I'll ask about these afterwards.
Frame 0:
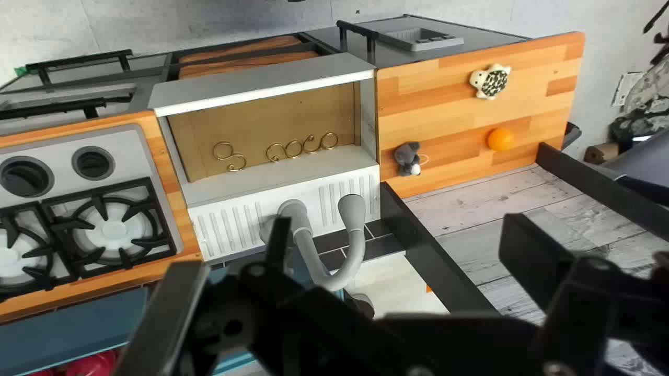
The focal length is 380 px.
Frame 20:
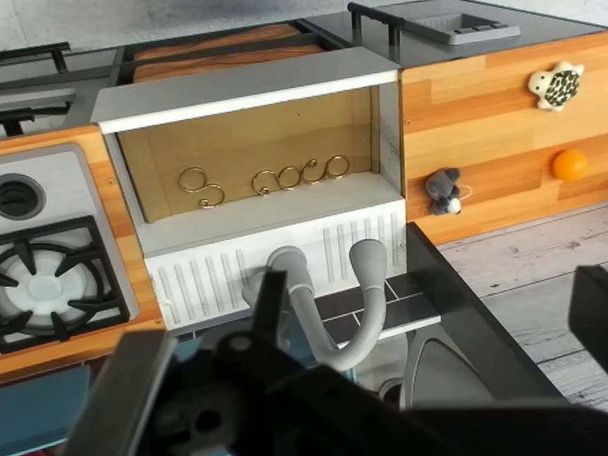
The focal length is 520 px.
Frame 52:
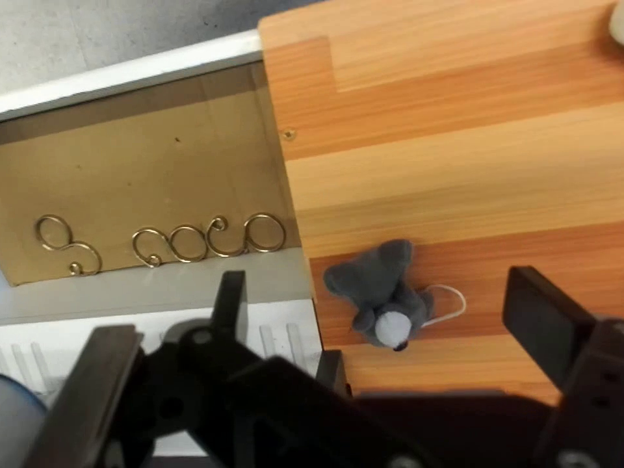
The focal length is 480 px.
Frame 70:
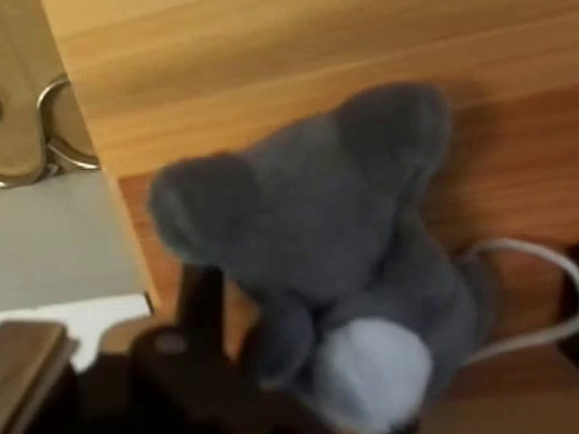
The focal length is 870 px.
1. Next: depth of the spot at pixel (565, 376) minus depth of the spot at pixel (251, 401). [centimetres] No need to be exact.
Roughly 8 cm farther from the camera.
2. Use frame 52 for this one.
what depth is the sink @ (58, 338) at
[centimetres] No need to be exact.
35 cm or so.
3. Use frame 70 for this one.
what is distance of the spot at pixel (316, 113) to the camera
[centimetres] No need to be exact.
16 cm from the camera.
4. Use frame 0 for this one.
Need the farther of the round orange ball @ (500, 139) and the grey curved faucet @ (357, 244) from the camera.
The round orange ball sits farther back.
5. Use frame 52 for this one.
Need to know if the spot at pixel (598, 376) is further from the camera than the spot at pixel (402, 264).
No
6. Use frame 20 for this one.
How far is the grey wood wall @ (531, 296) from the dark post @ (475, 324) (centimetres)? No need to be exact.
They're about 10 cm apart.
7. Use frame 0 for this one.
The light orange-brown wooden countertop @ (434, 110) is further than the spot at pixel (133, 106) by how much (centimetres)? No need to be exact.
Roughly 9 cm.
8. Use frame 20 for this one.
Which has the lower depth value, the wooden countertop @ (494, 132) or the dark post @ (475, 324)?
The dark post is closer to the camera.
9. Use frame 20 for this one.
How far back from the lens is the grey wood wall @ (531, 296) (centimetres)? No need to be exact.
Somewhere near 60 cm.
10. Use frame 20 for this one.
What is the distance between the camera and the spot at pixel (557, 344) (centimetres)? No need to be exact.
Somewhere near 53 cm.
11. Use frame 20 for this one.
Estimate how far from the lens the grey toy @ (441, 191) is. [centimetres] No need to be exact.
The grey toy @ (441, 191) sits about 64 cm away.
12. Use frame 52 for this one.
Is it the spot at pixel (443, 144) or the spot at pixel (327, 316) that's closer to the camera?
The nearer one is the spot at pixel (443, 144).
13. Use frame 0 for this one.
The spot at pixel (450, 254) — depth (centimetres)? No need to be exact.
59 cm, roughly.
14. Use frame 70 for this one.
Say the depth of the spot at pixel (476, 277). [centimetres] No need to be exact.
17 cm.
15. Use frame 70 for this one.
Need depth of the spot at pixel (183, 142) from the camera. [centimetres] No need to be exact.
Somewhere near 17 cm.
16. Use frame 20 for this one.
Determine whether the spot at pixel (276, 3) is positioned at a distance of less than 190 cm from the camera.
Yes
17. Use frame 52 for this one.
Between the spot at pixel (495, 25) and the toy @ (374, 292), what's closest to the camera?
The spot at pixel (495, 25), I think.
